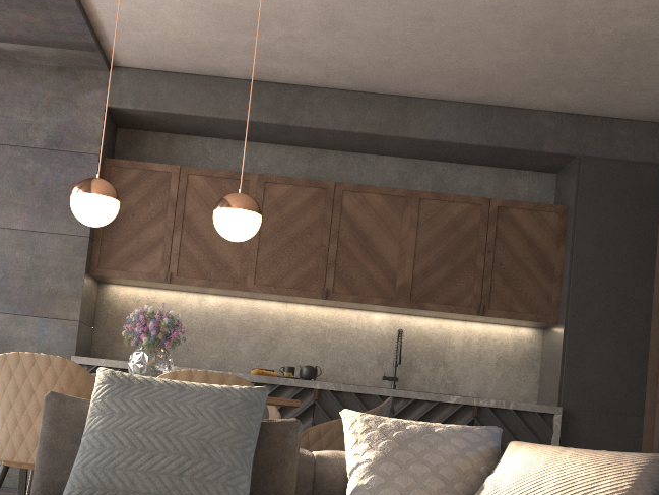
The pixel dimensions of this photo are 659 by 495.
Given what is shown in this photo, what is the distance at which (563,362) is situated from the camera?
6345 millimetres

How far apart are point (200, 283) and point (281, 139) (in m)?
1.28

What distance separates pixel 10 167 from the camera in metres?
6.36

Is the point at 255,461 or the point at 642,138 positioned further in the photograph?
the point at 642,138

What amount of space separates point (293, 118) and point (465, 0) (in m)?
1.76

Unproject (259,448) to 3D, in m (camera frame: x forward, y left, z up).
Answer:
(2.60, 0.21, -0.59)

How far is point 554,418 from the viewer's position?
20.2 feet

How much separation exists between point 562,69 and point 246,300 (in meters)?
2.71

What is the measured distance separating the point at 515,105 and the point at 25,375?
4.34 meters

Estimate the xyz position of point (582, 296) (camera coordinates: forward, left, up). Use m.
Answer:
(6.42, -1.77, -0.35)

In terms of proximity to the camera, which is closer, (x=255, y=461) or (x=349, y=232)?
(x=255, y=461)

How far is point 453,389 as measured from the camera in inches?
266

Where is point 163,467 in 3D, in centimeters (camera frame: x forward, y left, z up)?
(236, 45, -59)

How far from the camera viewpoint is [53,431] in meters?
2.57

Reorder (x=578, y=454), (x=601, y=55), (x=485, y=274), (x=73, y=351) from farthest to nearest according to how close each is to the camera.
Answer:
(x=485, y=274), (x=73, y=351), (x=601, y=55), (x=578, y=454)

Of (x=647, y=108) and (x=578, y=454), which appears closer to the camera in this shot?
(x=578, y=454)

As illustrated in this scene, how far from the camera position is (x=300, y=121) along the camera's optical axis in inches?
258

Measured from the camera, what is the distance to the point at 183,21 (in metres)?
5.73

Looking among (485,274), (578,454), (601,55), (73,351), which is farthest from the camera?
(485,274)

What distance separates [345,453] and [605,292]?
13.8 ft

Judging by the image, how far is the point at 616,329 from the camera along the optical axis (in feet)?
21.0

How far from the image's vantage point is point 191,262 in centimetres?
645

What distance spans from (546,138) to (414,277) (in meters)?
1.36
